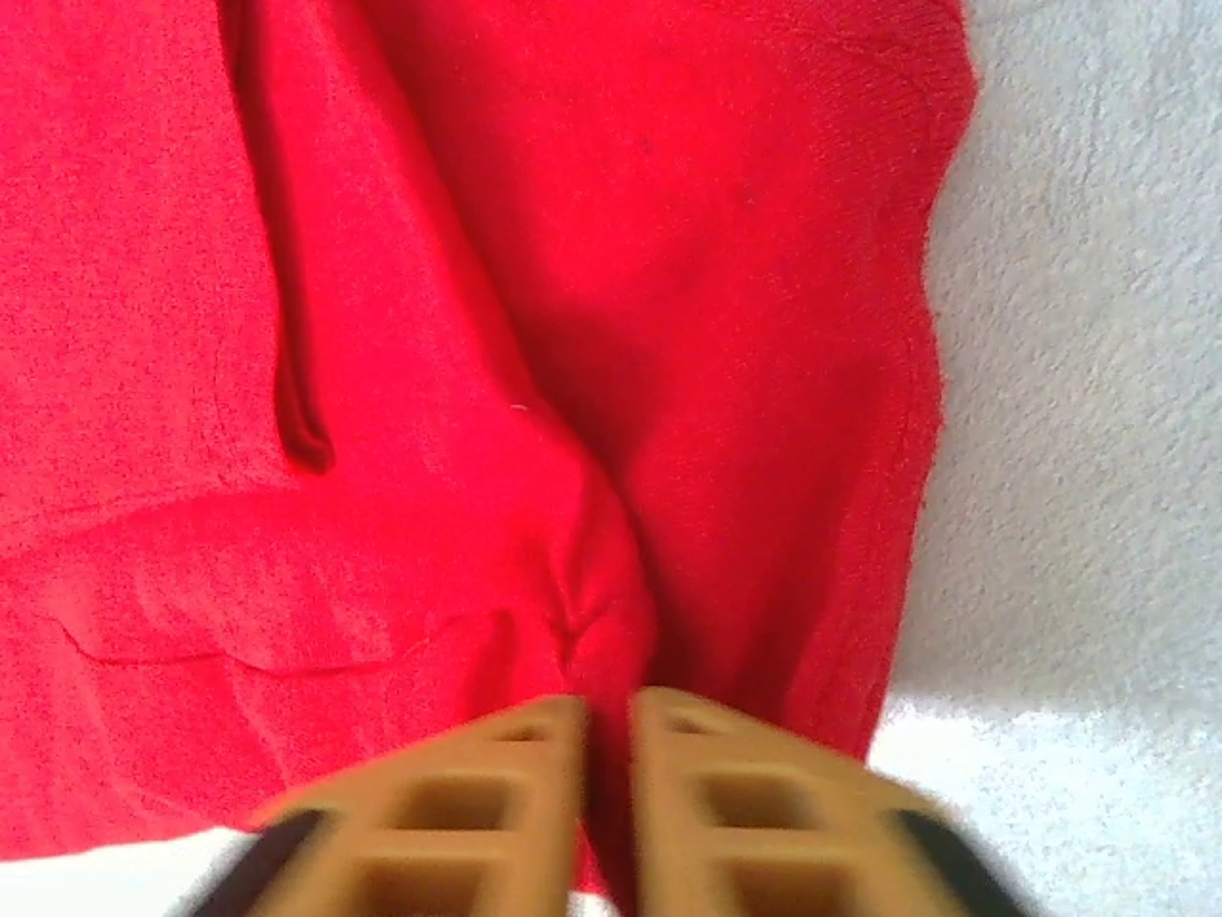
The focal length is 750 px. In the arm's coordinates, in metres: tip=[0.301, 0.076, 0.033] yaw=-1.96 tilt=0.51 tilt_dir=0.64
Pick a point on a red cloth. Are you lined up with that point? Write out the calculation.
Red cloth: at (480, 344)
Spot straight below the gripper: (647, 684)
Offset right in the picture ≈ -0.024 m
Offset up in the picture ≈ 0.046 m
Picture right, in the arm's axes = (cos(yaw), sin(yaw)) = (cos(-1.96), sin(-1.96)) = (-0.379, -0.925)
Picture up, in the arm's axes = (-sin(yaw), cos(yaw)) = (0.925, -0.379)
Move = offset right * picture right + offset up * picture up = -0.024 * (-0.379, -0.925) + 0.046 * (0.925, -0.379) = (0.052, 0.005) m
Target = tip + move = (0.301, 0.076) + (0.052, 0.005) = (0.353, 0.081) m
Length of the move = sqrt(0.052^2 + 0.005^2) = 0.052 m
Lined up (within 0.02 m)? 0.052 >= 0.02, so no
